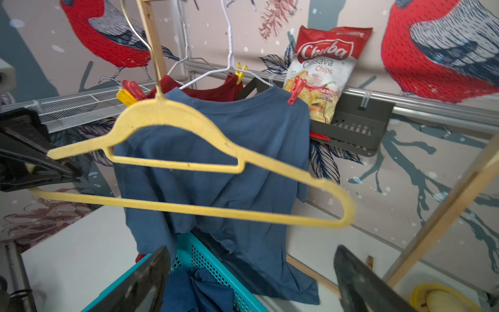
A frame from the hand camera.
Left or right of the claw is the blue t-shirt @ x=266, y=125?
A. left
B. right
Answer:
B
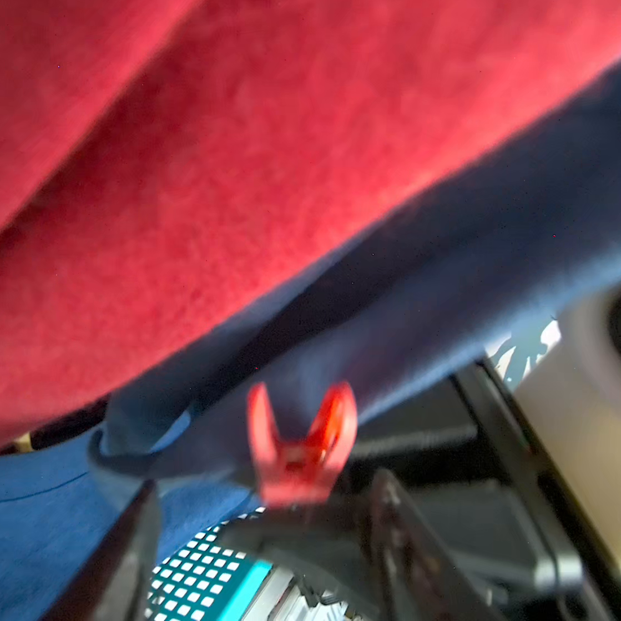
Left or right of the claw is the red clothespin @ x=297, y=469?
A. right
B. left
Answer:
A
